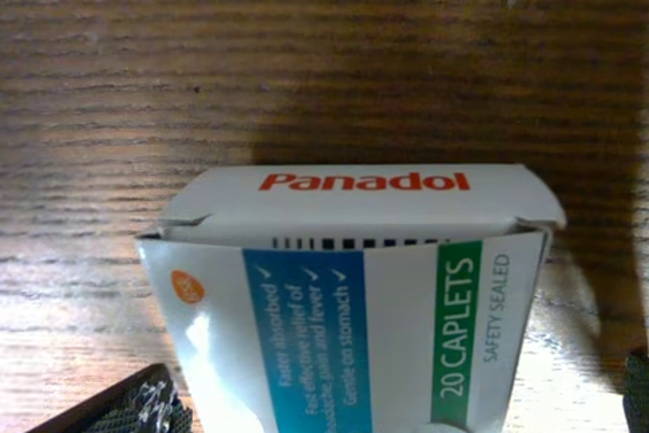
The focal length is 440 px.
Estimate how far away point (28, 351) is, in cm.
10.2
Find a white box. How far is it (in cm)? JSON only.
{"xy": [341, 272], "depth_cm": 5.2}
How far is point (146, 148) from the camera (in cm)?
7.5
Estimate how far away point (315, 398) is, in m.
0.06
